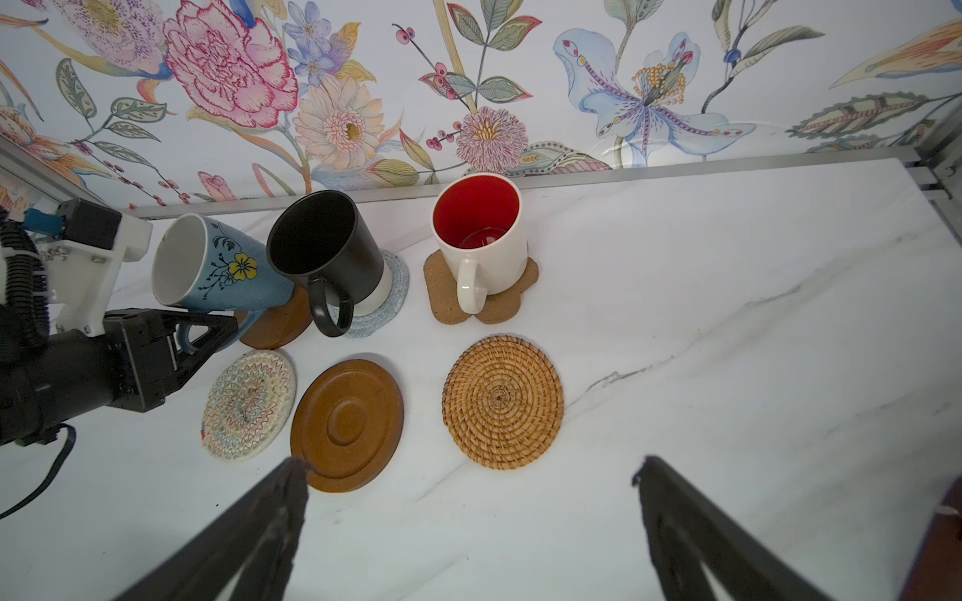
| gripper tip distance to the grey coaster at (369, 322) | 11.4 inches |
| gripper tip distance to the bare dark brown coaster at (285, 320) | 14.0 inches |
| gripper tip distance to the light blue mug | 12.2 inches |
